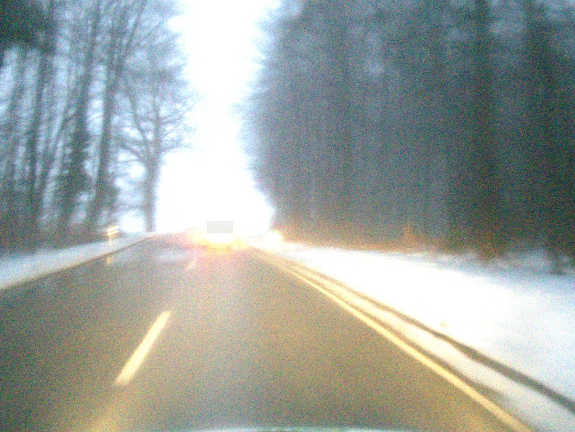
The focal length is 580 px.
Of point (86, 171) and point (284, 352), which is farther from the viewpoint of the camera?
point (86, 171)

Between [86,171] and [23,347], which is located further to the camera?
[86,171]

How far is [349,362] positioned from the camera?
21.4 feet

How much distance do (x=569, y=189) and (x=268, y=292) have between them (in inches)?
330

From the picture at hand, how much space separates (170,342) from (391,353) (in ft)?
8.87

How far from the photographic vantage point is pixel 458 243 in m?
20.6

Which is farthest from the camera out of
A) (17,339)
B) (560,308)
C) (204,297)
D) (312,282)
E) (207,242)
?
(207,242)

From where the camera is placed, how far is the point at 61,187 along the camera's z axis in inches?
1469

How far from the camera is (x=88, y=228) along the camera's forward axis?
137ft

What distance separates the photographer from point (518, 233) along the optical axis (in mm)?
18827

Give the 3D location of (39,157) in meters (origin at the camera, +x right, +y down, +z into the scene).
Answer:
(-13.41, -3.01, 31.06)

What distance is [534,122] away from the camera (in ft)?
47.7

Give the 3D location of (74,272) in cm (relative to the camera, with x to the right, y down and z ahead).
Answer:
(-569, 143, 1534)

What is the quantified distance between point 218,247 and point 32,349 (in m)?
23.1

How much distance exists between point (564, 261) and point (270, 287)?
777cm

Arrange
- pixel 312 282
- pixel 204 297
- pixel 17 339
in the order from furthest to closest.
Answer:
pixel 312 282
pixel 204 297
pixel 17 339

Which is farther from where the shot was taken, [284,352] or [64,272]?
[64,272]

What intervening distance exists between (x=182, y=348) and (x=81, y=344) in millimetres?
1246

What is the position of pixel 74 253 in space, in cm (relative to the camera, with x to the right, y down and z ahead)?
(-795, 132, 2141)

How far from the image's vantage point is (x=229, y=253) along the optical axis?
1174 inches

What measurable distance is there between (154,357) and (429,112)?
17493 mm

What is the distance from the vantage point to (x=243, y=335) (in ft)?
25.7

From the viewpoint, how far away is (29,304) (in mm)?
9669
